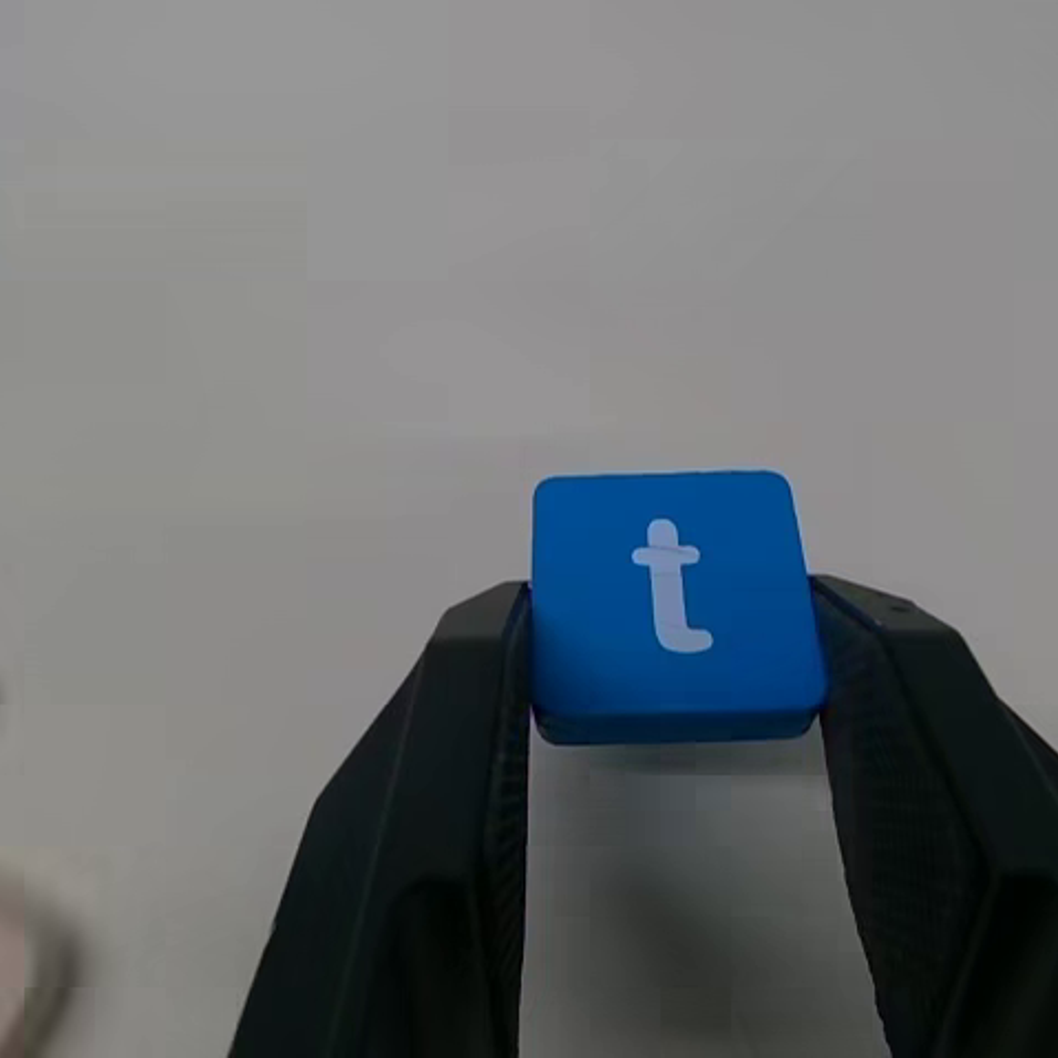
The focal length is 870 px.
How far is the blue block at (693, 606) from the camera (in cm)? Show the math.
Physical span: about 3.0 cm
Opposite edges: (531, 611), (812, 603)
Span in the image = sqrt((812 - 531)^2 + (611 - 603)^2) = 281 px
Distance from the camera = focal length * physical span / span in the image = 870 * 3.0 / 281 = 9.3 cm
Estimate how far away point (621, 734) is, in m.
0.091
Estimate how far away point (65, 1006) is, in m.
0.099
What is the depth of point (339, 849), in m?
0.062
